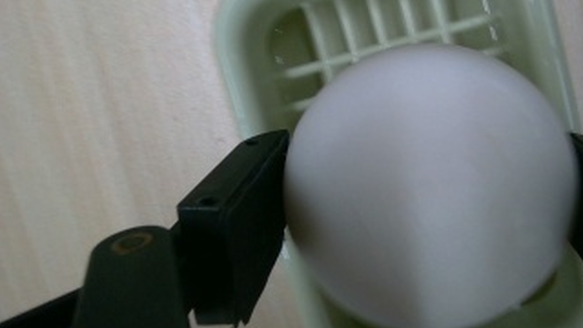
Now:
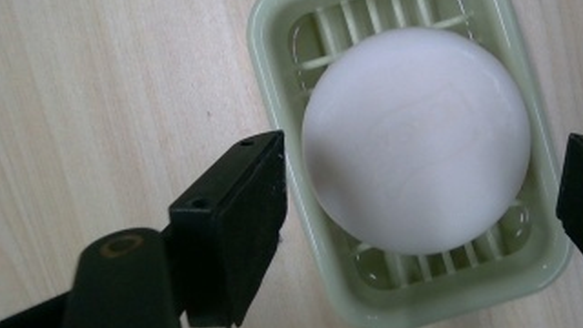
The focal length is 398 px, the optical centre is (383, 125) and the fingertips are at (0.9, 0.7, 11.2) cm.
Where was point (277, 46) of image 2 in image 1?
[253, 50]
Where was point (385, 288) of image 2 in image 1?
out of view
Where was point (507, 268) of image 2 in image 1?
[529, 322]
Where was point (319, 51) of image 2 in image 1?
[308, 54]
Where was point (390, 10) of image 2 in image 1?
[396, 6]
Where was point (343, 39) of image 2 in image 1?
[337, 41]
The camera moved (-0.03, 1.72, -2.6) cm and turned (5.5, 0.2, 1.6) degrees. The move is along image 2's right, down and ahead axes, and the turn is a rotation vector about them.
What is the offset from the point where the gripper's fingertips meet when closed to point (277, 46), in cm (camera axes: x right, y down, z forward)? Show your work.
In image 1: (253, 50)
Lens distortion: small
Without the rotation = (253, 50) rotated by (-5.5, -0.2, -1.6) degrees = (252, 93)
Shift in y = 93 - 46 = 47 px
Pixels from centre = 93 - 125 = -32 px
Depth = (focal length * move down - pixels from centre * move ahead) / shift = (398 * 1.72 - (-32) * (-2.6)) / 47 = (684.56 - 83.2) / 47 = 601.36 / 47 = 12.8 cm
Right of the camera = (x - centre x) * depth / focal length = (277 - 383) * 12.8 / 398 = -3.4 cm
Down from the camera = (y - centre y) * depth / focal length = (46 - 125) * 12.8 / 398 = -2.5 cm
From the fingertips = (right, down, depth) - fingertips = (-3.4, -2.5, 12.8) - (0.9, 0.7, 11.2) = (-4.3, -3.2, 1.6) cm
Between the fingers? no
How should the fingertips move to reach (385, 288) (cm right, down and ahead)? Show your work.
In image 1: out of view, so can't triangulate
Depth by eye ~ 13.7 cm
Right of the camera = (x - centre x) * depth / focal length = (385 - 383) * 13.7 / 398 = 0.1 cm
Down from the camera = (y - centre y) * depth / focal length = (288 - 125) * 13.7 / 398 = 5.6 cm
From the fingertips = (right, down, depth) - fingertips = (0.1, 5.6, 13.7) - (0.9, 0.7, 11.2) = (-0.8, 4.9, 2.5) cm
Between the fingers? no
